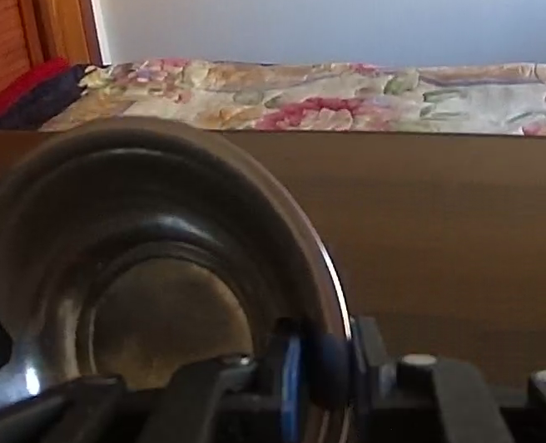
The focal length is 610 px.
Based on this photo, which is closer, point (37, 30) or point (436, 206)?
point (436, 206)

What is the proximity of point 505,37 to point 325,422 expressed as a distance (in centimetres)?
200.4

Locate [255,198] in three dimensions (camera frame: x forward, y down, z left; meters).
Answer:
(0.146, -0.005, 0.004)

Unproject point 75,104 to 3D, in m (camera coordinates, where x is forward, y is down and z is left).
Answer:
(1.293, -0.252, 0.438)

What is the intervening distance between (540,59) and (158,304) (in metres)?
1.991

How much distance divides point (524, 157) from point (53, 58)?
125.6 cm

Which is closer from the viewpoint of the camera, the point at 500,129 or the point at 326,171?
the point at 326,171

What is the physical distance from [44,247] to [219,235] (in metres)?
0.057

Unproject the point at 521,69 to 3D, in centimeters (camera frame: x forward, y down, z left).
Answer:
(122.2, -32.6, -53.2)

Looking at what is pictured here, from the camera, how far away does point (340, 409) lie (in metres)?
0.125

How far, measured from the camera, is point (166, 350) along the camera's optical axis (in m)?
0.185

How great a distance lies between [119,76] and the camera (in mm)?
1432

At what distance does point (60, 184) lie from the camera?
0.555 ft

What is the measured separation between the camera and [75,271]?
0.607 ft

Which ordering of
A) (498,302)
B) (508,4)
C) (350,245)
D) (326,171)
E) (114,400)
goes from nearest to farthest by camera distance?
1. (114,400)
2. (498,302)
3. (350,245)
4. (326,171)
5. (508,4)

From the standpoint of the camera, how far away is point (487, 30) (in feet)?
6.155

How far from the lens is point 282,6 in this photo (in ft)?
6.805

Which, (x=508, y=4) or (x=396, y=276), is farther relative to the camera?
(x=508, y=4)

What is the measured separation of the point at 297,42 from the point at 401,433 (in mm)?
2142

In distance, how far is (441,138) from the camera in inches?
16.78

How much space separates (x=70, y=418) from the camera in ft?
0.259

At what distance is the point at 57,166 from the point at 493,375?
0.185 m

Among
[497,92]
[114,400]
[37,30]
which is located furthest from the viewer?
[37,30]
